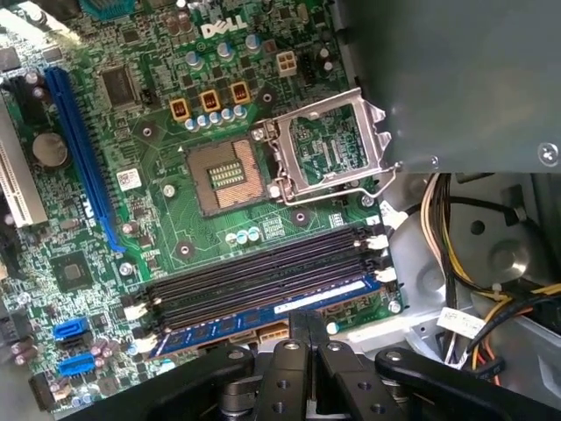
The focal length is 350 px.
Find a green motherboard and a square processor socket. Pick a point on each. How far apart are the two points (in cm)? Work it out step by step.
Green motherboard: at (173, 82), depth: about 20.6 cm
Square processor socket: at (224, 168), depth: about 21.2 cm
Gap in the image plane: about 5.9 cm
Depth gap = 21.2 - 20.6 = 0.6 cm
Total distance = sqrt(gap in the image plane^2 + depth gap^2) = sqrt(5.9^2 + 0.6^2) = 5.9 cm
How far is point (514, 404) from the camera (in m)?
0.080
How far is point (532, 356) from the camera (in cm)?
18.2
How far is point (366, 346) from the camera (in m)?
0.234
